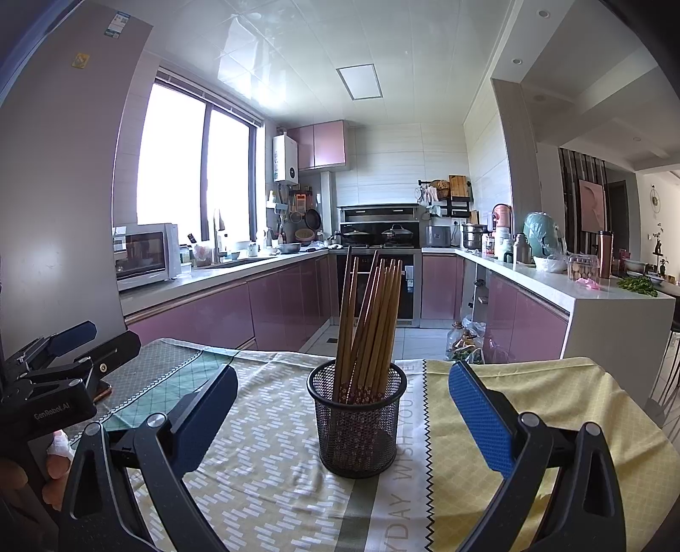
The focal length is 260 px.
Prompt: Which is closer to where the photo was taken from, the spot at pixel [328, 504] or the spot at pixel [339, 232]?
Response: The spot at pixel [328, 504], I think.

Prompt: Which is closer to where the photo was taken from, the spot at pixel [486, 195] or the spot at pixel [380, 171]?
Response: The spot at pixel [486, 195], I think.

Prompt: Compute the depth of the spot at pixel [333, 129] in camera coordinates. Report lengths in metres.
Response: It's about 2.50 meters away.

